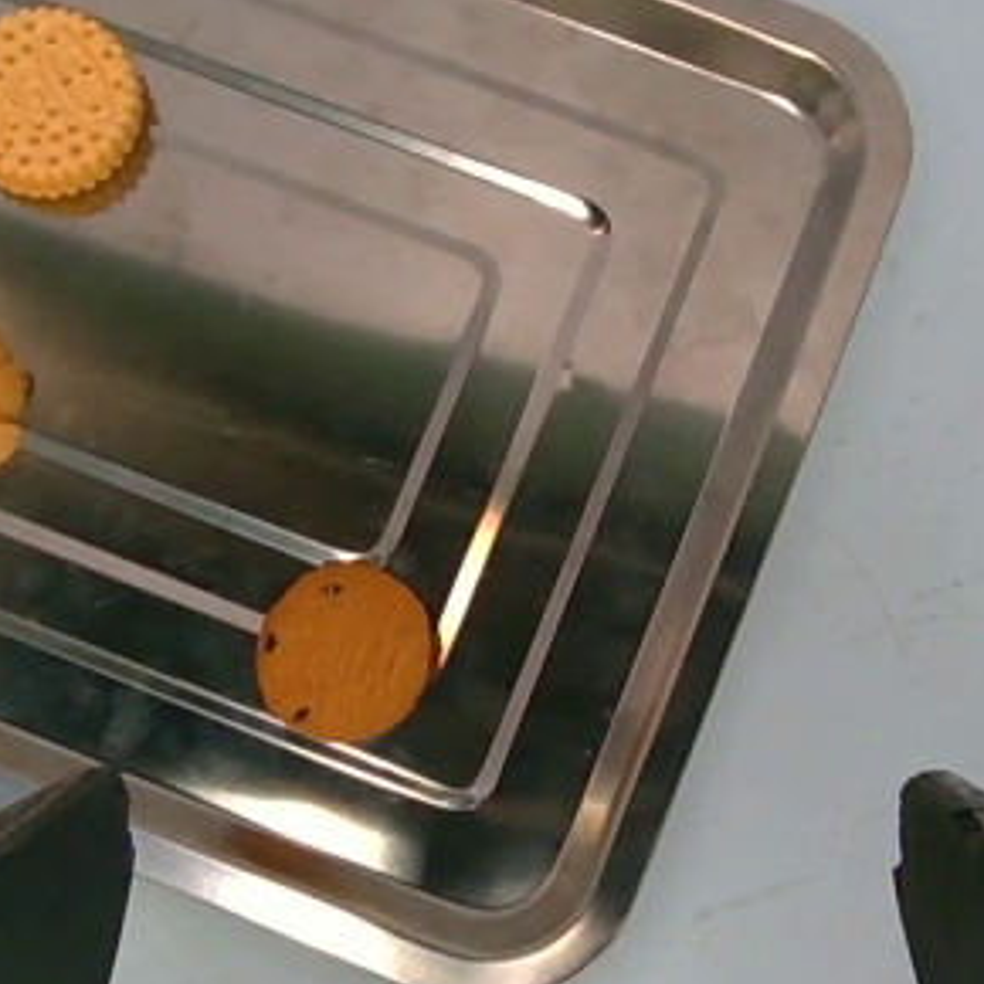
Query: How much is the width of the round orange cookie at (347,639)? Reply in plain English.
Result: The round orange cookie at (347,639) has a width of 4.1 centimetres.
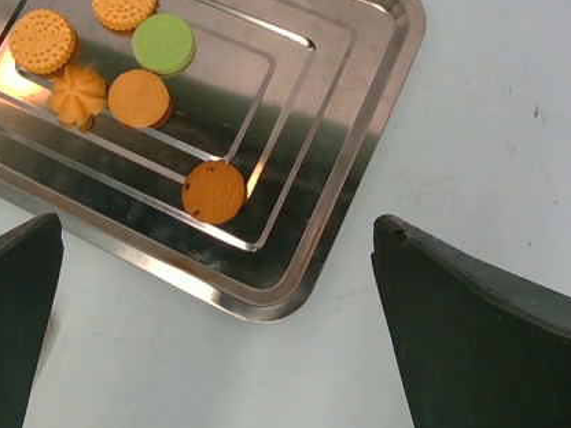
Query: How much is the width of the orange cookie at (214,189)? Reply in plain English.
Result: The orange cookie at (214,189) has a width of 4.2 centimetres.
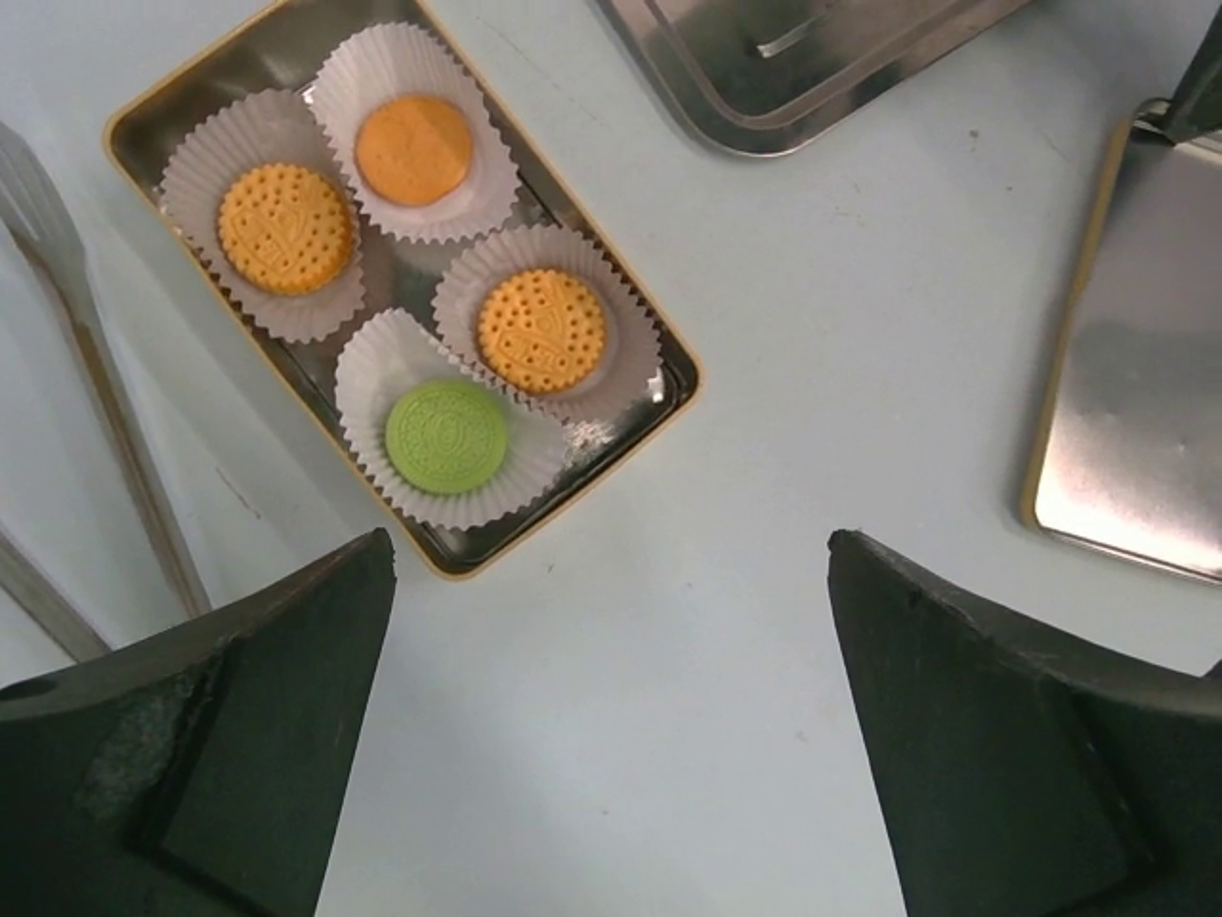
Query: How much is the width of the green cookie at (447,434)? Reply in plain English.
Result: The green cookie at (447,434) has a width of 4.4 centimetres.
